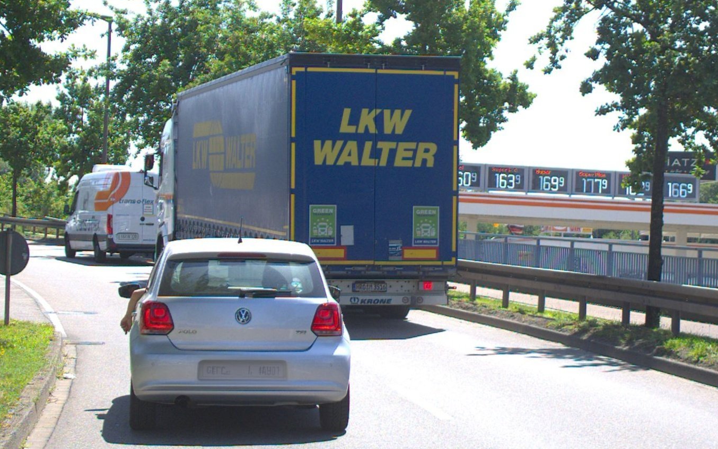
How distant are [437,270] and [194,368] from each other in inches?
547

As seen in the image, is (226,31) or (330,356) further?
(226,31)

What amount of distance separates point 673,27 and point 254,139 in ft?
28.7

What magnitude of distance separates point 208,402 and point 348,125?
13.6 m

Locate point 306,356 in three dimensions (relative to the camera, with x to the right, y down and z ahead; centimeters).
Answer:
(-38, 94, 1305)

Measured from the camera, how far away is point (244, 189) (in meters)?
32.1

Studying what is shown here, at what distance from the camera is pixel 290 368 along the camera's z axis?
12869mm

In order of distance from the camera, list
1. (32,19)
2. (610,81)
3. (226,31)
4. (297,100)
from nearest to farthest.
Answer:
(32,19) < (610,81) < (297,100) < (226,31)

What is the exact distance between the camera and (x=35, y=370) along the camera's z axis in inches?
652

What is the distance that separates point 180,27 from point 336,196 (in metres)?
33.5

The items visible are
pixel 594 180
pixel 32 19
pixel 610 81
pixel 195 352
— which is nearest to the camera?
pixel 195 352

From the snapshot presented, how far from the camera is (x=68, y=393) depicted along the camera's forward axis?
16467 millimetres

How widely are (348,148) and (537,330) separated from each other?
375cm

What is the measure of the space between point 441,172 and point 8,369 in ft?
36.3

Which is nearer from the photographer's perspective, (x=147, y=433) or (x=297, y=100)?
(x=147, y=433)

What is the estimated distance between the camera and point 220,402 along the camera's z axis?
12.9m

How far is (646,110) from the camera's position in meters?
24.2

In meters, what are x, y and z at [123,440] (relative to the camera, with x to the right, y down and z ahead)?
(-1.70, 1.55, 13.05)

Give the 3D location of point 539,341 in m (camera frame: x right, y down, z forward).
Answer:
(2.42, 1.56, 24.38)

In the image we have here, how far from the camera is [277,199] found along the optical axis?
28500mm

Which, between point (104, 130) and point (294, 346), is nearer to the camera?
point (294, 346)

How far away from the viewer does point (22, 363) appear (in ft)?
56.9

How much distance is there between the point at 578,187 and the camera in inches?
2718
